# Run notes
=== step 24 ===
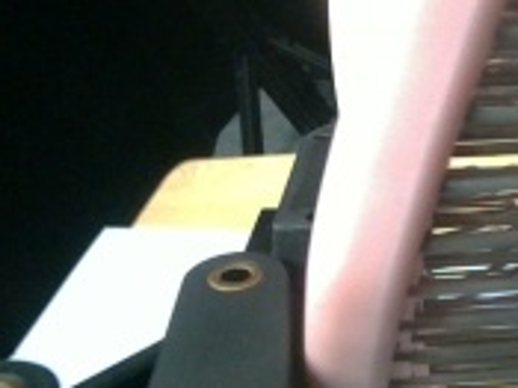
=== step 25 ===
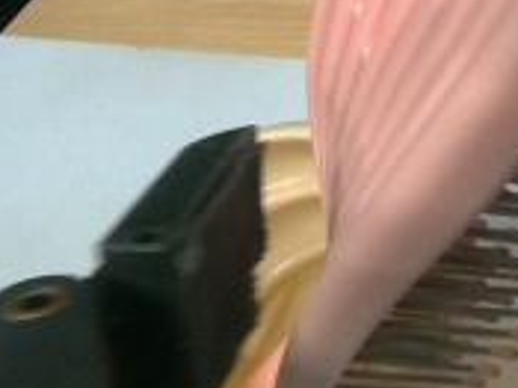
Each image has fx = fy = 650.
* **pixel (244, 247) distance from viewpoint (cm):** 9
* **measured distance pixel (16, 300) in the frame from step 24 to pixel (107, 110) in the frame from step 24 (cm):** 39
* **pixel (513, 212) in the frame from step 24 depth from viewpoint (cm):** 7
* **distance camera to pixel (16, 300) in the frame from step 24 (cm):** 122
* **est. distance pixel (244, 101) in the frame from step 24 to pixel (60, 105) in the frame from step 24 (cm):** 41
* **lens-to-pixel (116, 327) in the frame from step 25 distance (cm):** 8
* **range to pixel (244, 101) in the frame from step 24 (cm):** 151
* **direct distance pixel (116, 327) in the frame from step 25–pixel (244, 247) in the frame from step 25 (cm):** 2
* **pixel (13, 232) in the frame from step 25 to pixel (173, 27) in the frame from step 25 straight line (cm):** 17
